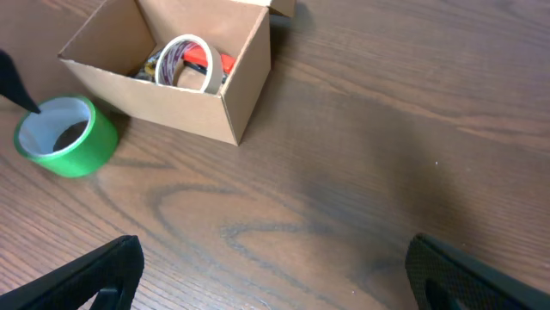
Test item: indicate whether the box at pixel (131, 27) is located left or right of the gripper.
Left
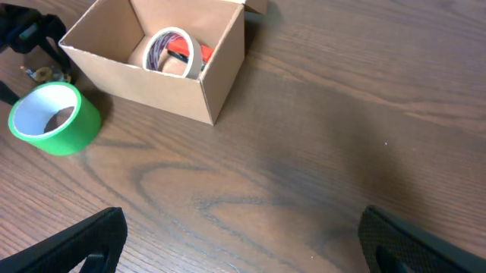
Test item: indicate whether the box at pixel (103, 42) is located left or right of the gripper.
Left
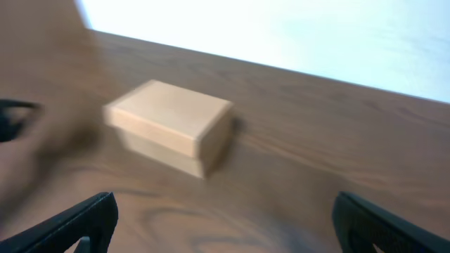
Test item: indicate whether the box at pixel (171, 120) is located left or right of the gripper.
Left
